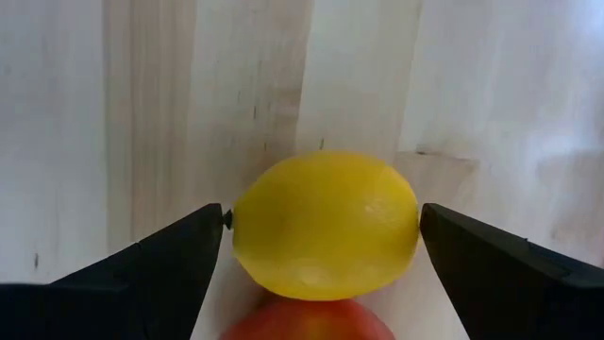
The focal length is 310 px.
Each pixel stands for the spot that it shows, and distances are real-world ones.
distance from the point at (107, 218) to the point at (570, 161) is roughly 0.22 metres
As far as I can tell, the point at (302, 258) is 0.09 metres from the camera.
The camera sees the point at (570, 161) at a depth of 0.15 metres.
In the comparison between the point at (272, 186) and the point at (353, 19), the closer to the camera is the point at (272, 186).
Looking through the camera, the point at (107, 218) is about 0.12 metres away.
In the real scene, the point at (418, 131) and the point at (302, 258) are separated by 0.08 metres, point to point.
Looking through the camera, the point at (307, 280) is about 0.09 metres away.
